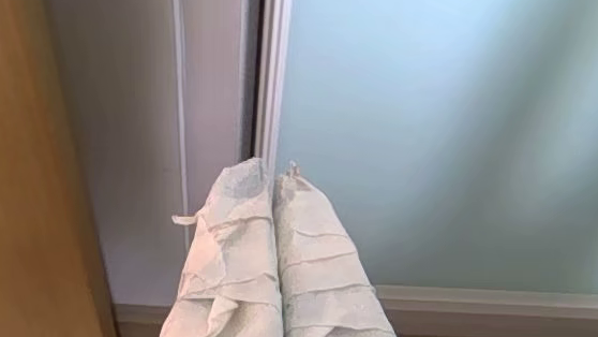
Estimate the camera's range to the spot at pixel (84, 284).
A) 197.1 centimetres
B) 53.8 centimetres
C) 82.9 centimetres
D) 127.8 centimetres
B) 53.8 centimetres
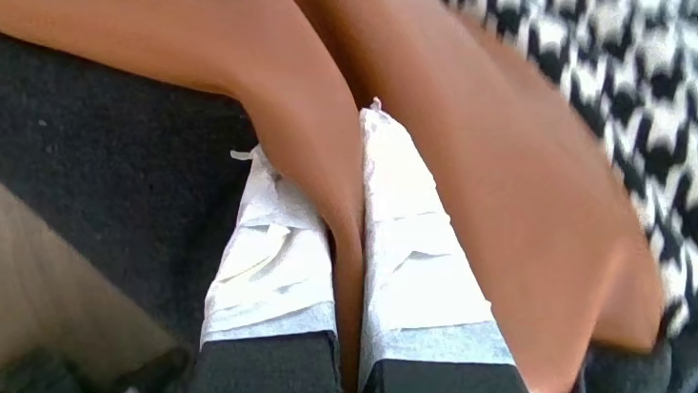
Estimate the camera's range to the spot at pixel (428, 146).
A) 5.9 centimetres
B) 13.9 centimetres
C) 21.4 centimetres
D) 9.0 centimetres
B) 13.9 centimetres
